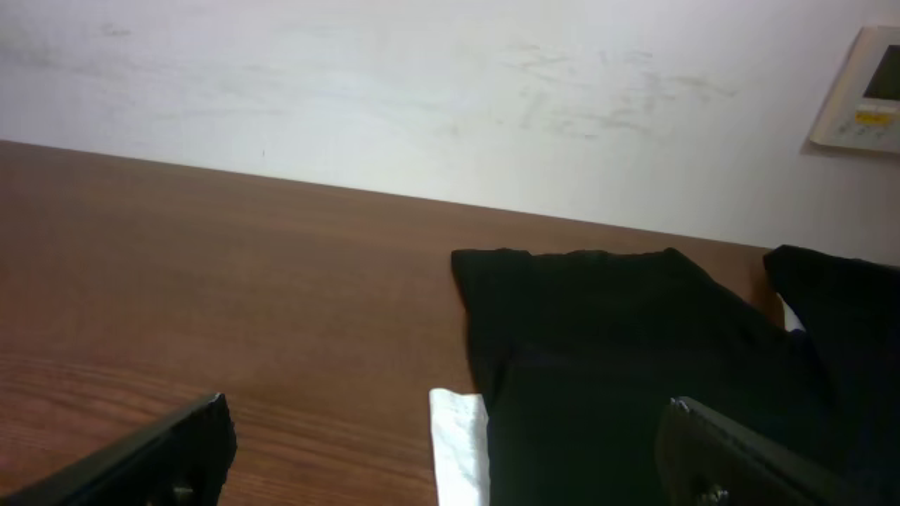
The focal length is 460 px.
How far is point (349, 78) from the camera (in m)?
0.58
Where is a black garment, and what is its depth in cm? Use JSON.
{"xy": [611, 332], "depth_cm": 39.0}
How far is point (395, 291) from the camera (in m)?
0.44
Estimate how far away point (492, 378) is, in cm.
33.5
